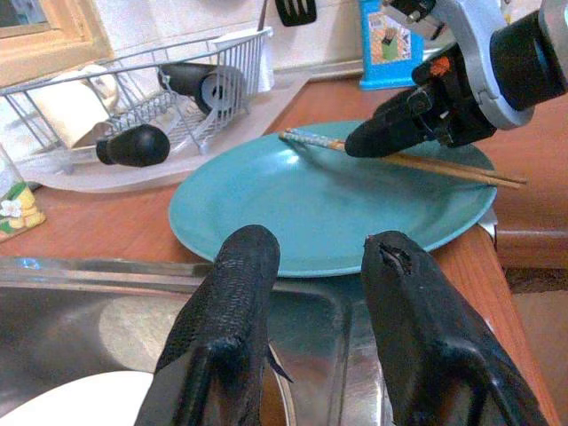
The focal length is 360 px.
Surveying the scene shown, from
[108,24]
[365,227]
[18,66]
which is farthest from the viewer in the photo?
[108,24]

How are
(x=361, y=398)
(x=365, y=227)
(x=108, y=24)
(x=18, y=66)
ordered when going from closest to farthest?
1. (x=361, y=398)
2. (x=365, y=227)
3. (x=18, y=66)
4. (x=108, y=24)

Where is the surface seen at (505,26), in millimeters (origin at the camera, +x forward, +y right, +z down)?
(205, 128, -108)

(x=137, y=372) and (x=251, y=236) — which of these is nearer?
(x=251, y=236)

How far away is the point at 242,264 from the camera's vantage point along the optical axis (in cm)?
7.6

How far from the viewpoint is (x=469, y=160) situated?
252mm

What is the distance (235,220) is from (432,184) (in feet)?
0.50

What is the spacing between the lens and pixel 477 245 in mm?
230

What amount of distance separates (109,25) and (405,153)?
2.058 feet

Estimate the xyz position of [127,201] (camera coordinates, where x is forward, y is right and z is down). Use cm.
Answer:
(37.9, -16.6, -1.3)

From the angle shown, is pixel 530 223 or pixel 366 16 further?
pixel 366 16

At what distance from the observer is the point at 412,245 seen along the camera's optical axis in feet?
0.28

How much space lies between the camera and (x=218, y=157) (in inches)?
13.42

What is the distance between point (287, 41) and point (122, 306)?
2.116 ft

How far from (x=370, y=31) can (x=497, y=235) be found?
1.476 feet

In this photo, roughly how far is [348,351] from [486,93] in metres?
0.16

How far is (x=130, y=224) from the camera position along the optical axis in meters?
0.33

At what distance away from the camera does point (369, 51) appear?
58.5 centimetres

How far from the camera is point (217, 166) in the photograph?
1.080ft

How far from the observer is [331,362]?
0.17 meters

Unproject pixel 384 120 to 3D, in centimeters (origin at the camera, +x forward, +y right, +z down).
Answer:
(24.3, 6.8, -6.3)

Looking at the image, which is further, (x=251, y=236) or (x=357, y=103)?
(x=357, y=103)

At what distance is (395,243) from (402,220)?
0.570 ft
